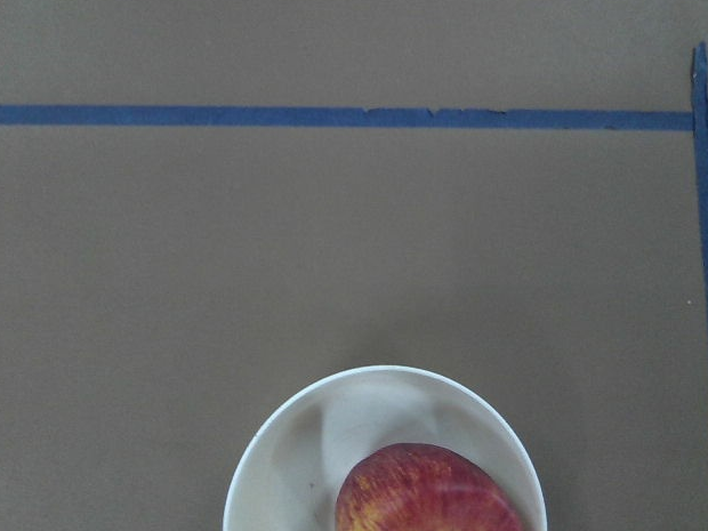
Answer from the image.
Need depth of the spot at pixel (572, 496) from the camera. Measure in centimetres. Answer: About 24.7 cm.
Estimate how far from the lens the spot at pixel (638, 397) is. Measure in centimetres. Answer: About 25.2 cm.
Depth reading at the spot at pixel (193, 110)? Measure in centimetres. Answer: About 26.1 cm.
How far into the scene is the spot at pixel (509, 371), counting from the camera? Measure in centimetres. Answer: About 25.3 cm.
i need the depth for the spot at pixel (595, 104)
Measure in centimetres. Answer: About 26.5 cm.
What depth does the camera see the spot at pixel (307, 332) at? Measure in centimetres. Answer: About 25.3 cm.
